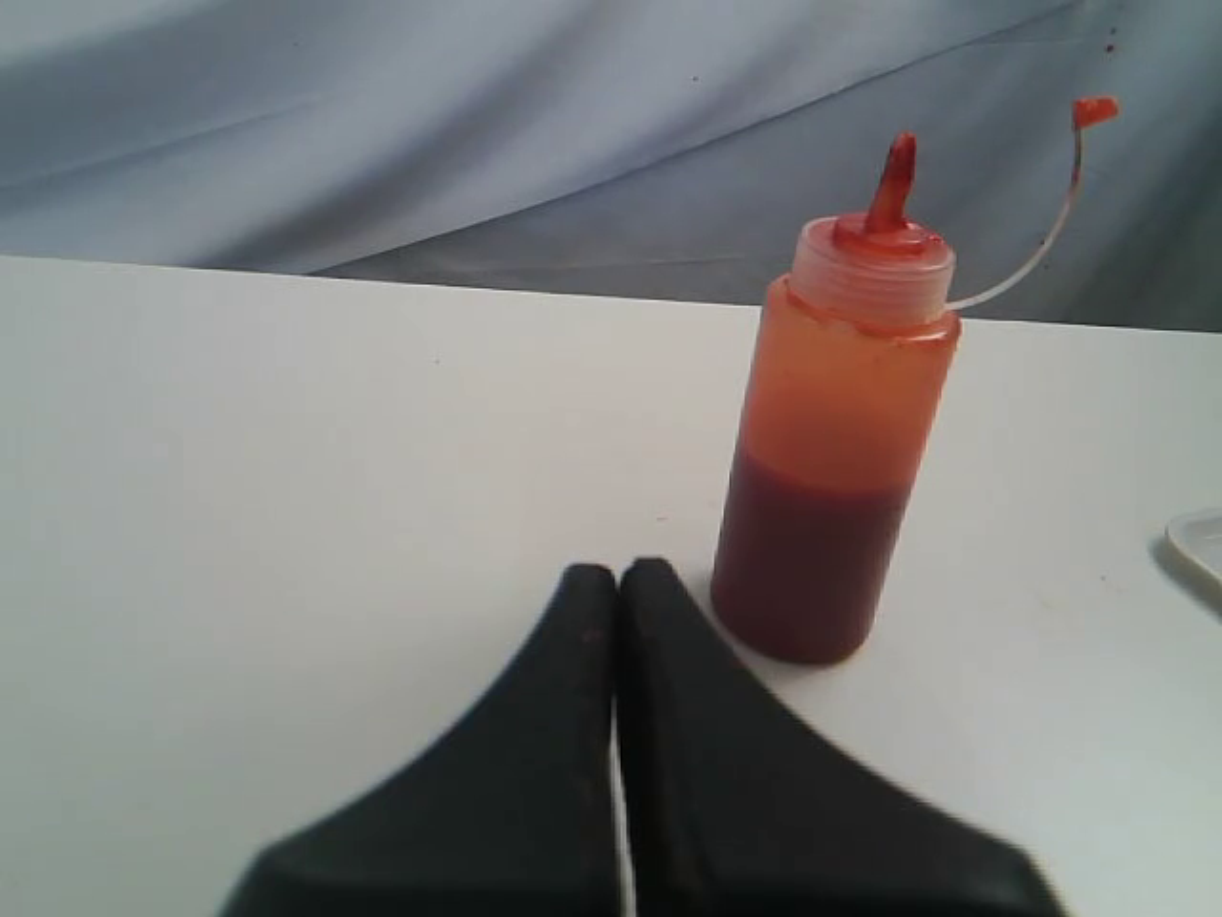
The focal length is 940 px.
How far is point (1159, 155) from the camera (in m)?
1.18
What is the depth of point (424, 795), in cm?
7.0
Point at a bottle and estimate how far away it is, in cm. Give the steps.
Position in the image: (860, 325)
Edges: (767, 295), (943, 379)
Span in the image = sqrt((943 - 767)**2 + (379 - 295)**2) = 195 px
Physical span ~ 6.7 cm
Distance from the camera = focal length * physical span / span in the image = 940 * 6.7 / 195 = 32.3 cm
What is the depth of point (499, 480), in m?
0.48
